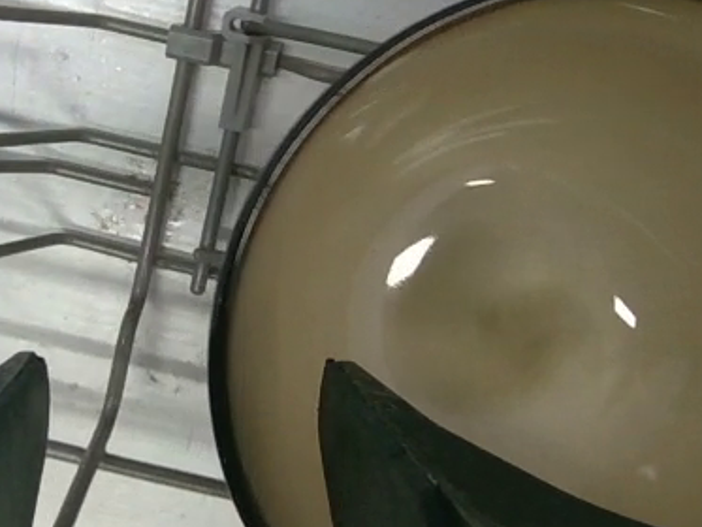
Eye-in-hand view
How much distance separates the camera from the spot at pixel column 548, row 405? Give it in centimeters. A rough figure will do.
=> 20cm
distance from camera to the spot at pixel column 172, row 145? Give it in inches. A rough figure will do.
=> 8in
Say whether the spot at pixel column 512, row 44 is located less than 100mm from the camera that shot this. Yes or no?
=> No
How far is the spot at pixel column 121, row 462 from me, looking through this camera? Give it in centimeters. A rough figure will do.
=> 24cm
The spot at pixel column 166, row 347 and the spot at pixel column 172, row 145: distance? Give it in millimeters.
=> 58mm
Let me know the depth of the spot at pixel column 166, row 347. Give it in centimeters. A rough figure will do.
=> 23cm
